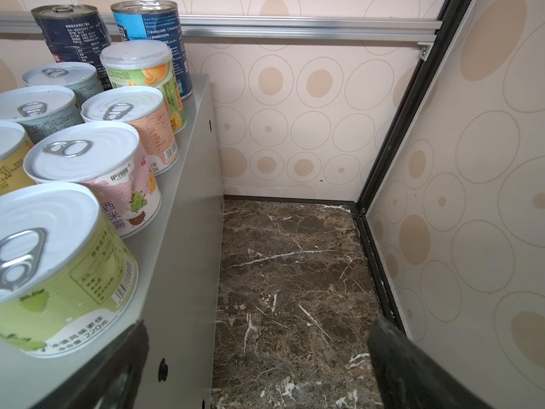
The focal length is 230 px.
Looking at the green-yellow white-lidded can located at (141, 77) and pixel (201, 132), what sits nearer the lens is the green-yellow white-lidded can located at (141, 77).
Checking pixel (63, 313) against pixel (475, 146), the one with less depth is pixel (63, 313).
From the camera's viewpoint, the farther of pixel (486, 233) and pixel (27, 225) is pixel (486, 233).
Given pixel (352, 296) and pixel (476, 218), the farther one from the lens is pixel (352, 296).
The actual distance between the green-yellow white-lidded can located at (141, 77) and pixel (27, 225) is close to 185 mm.
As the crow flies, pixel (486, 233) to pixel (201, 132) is 467 mm.
